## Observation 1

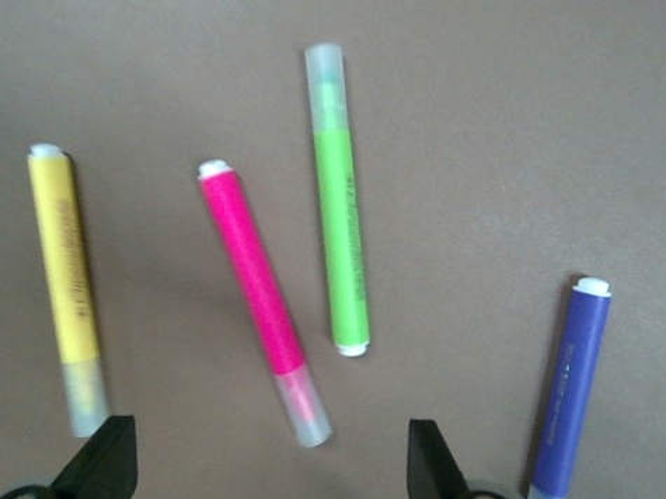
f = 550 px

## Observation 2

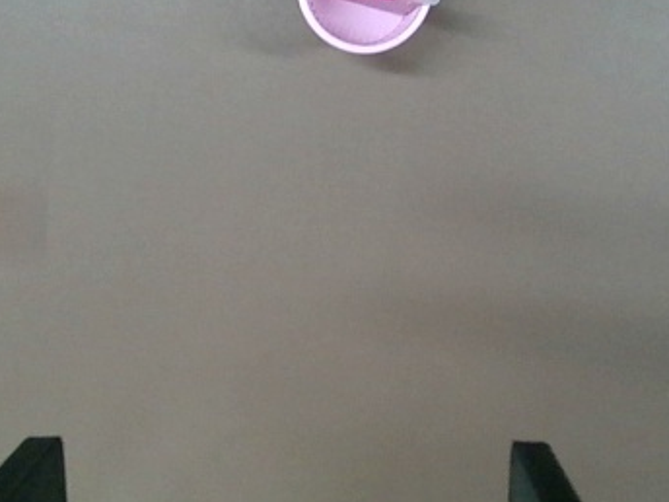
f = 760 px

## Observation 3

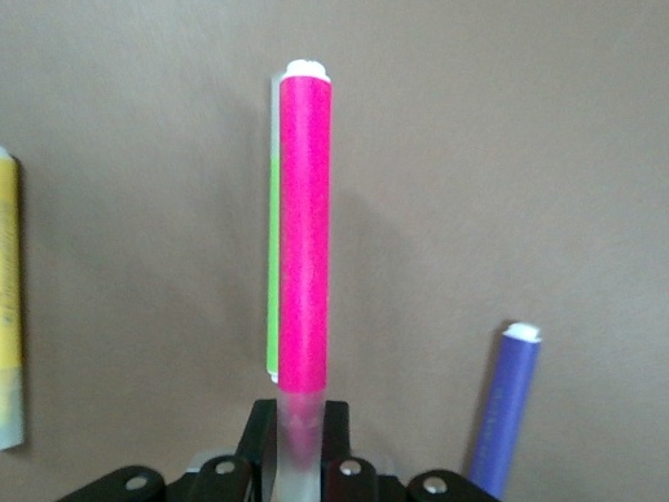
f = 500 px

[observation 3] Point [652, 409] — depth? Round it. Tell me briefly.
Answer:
From the lens, point [652, 409] is about 9 inches away.
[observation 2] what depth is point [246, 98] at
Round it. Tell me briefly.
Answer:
The z-distance from the camera to point [246, 98] is 24 inches.
